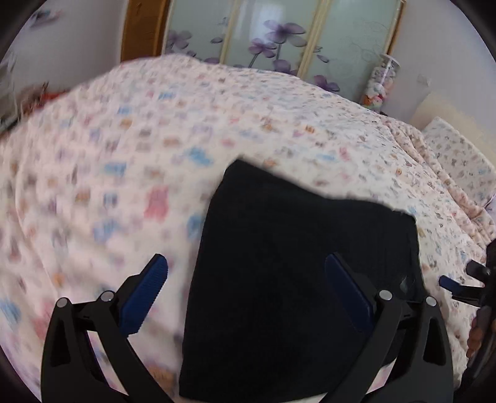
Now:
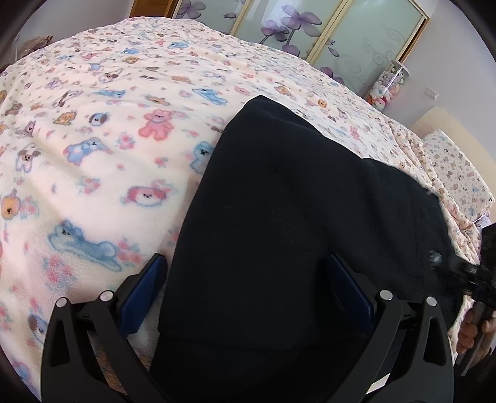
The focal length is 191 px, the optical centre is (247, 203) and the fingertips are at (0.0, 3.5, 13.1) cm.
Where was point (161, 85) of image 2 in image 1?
[155, 153]
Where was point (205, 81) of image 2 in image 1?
[193, 140]
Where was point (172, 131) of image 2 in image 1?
[169, 210]
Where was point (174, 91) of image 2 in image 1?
[167, 159]
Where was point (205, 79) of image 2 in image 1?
[194, 136]
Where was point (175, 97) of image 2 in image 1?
[168, 166]
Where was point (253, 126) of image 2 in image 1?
[233, 193]
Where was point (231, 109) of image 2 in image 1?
[217, 171]
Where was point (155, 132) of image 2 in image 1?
[155, 212]
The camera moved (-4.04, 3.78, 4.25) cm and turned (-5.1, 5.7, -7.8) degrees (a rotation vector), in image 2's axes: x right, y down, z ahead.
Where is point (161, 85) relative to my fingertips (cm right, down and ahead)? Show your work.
In image 1: (155, 153)
Lens distortion: too large to triangulate
Depth ~ 19.6 cm
Right of the camera ~ -11.3 cm
Down from the camera ~ -15.4 cm
From the fingertips = (right, down, depth) - fingertips = (-11.3, -15.4, 19.6) - (0.0, 3.5, 13.1) = (-11.3, -18.9, 6.5) cm
Would the fingertips close on that exact spot? no
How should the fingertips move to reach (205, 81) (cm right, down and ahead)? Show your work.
In image 1: (193, 140)
Lens distortion: too large to triangulate
Depth ~ 24.3 cm
Right of the camera ~ -6.5 cm
Down from the camera ~ -18.5 cm
From the fingertips = (right, down, depth) - fingertips = (-6.5, -18.5, 24.3) - (0.0, 3.5, 13.1) = (-6.5, -22.0, 11.2) cm
Would the fingertips close on that exact spot? no
